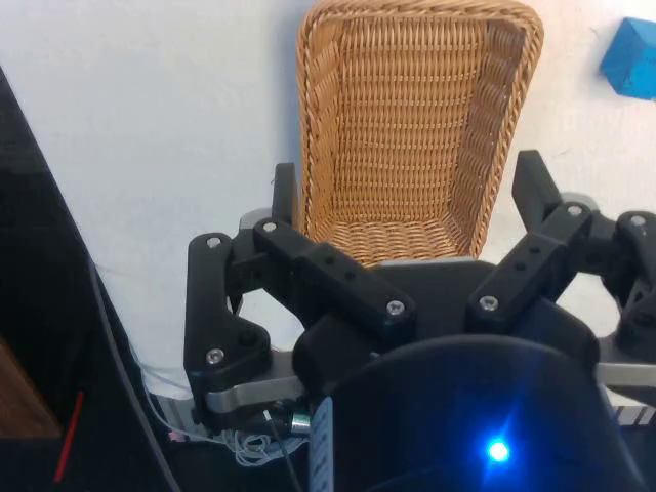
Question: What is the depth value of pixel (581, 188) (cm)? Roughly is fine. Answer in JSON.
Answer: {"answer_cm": 68}

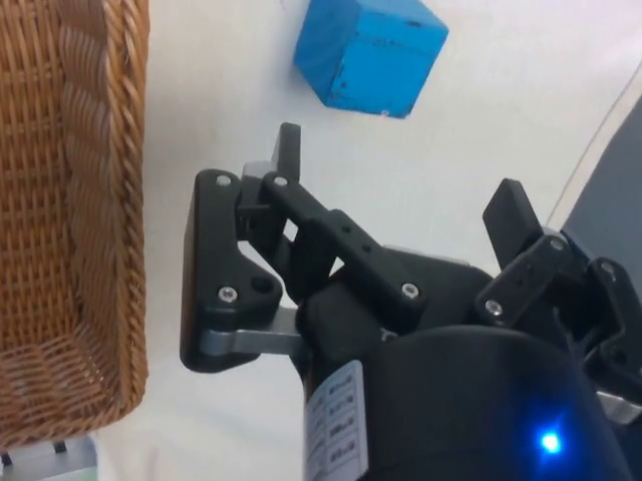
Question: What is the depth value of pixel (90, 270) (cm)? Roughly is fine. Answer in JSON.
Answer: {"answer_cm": 33}

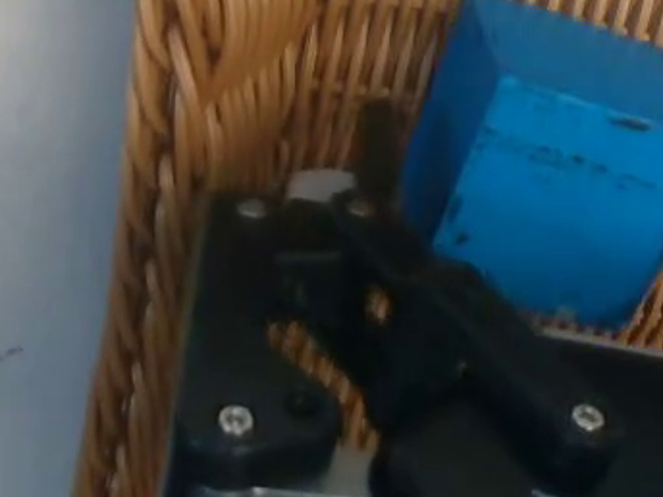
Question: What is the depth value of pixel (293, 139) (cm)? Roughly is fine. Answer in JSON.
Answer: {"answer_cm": 29}

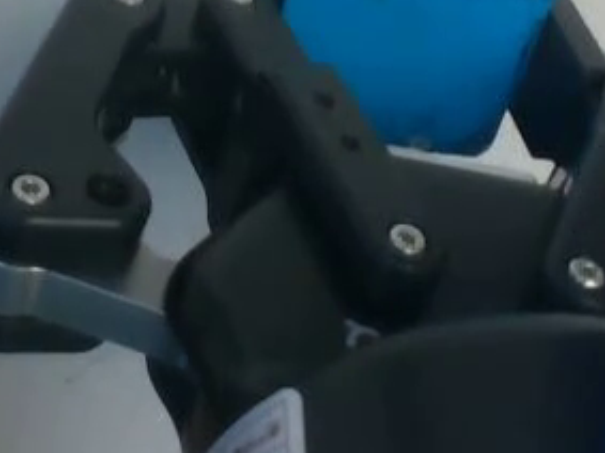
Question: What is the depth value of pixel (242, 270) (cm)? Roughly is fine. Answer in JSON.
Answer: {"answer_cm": 14}

